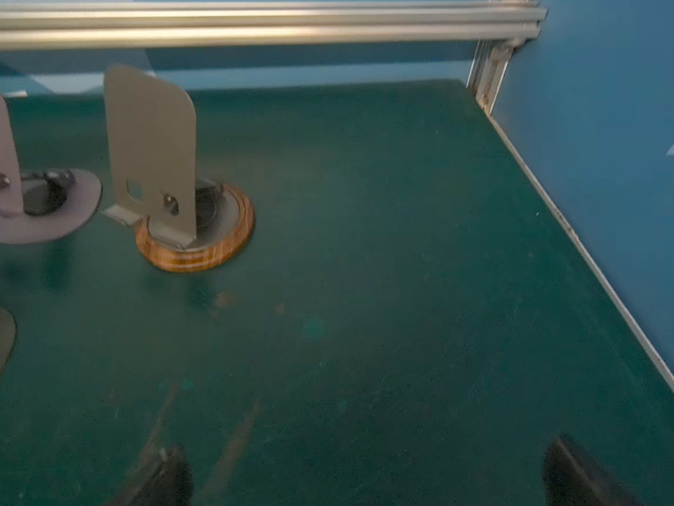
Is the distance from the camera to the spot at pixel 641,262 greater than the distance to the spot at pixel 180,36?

No.

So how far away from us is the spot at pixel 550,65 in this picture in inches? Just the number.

15.3

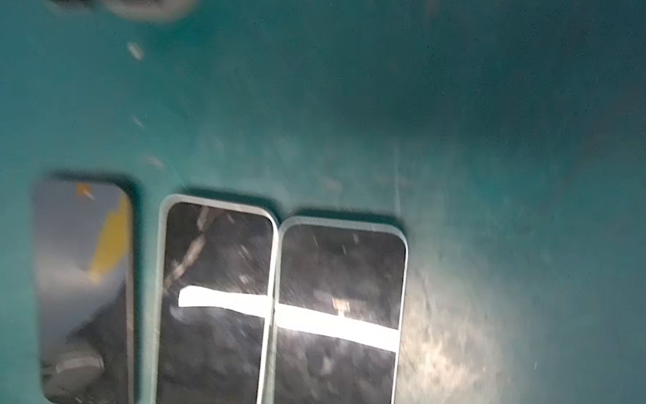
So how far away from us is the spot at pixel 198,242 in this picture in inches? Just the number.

9.5

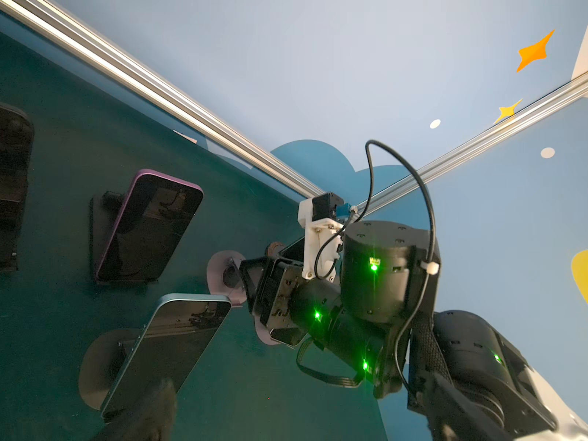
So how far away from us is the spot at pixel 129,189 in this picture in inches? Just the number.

9.6

